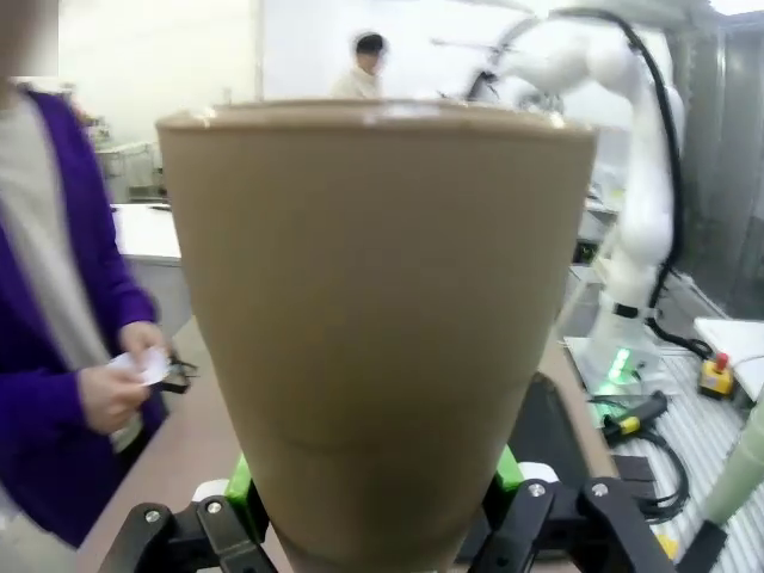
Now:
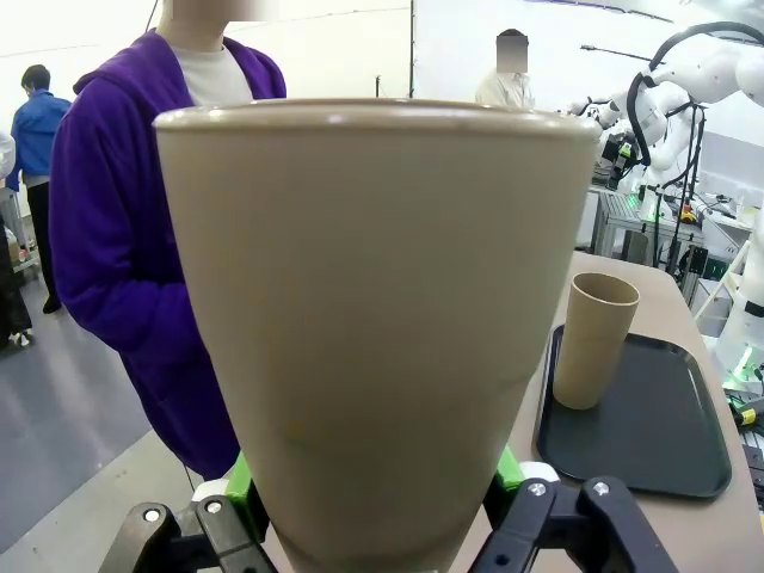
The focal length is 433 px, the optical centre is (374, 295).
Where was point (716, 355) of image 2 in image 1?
[588, 359]
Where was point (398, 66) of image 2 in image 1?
[242, 74]
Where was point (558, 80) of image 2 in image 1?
[409, 77]
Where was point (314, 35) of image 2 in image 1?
[163, 48]
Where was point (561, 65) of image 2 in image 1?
[413, 61]
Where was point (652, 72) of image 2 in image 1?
[496, 68]
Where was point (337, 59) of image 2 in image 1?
[185, 71]
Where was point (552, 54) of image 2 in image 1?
[403, 50]
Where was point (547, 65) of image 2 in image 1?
[398, 62]
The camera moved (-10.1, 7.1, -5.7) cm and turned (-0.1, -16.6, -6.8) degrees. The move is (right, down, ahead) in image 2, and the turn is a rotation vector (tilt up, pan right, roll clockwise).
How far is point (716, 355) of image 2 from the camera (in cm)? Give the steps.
In image 1: (588, 359)
Lens distortion: too large to triangulate
Estimated depth ≈ 76.3 cm
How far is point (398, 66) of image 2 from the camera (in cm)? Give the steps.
In image 1: (242, 74)
Lens distortion: too large to triangulate
Estimated depth ≈ 336.6 cm
